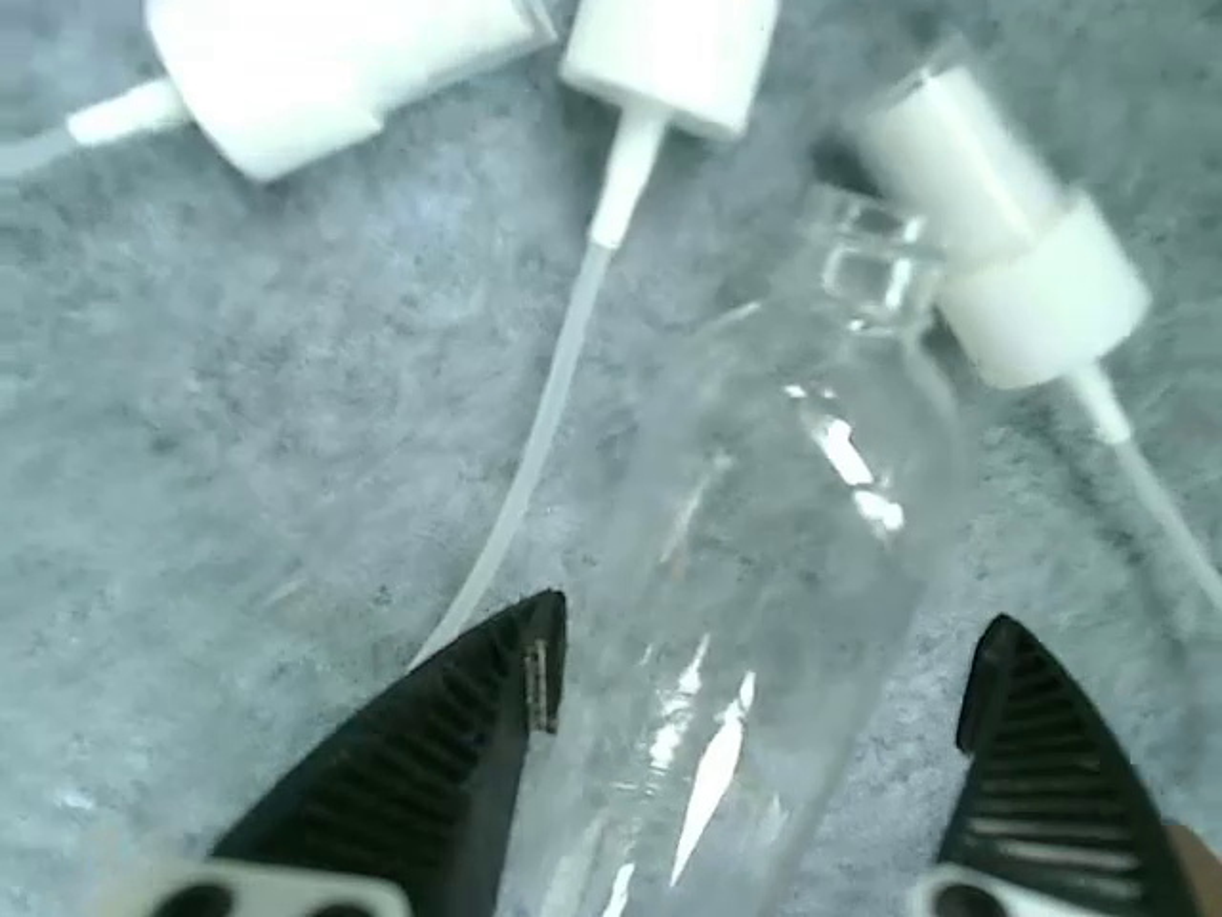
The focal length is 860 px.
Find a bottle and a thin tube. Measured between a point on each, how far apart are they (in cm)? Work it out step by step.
Bottle: at (783, 524), depth ≈ 14.3 cm
Thin tube: at (566, 344), depth ≈ 13.0 cm
Difference in the image plane ≈ 4.5 cm
Depth difference = 14.3 - 13.0 = 1.3 cm
Total distance = sqrt(difference in the image plane^2 + depth difference^2) = sqrt(4.5^2 + 1.3^2) = 4.7 cm
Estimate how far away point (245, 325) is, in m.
0.127
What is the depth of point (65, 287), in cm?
12.3
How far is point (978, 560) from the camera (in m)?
0.147
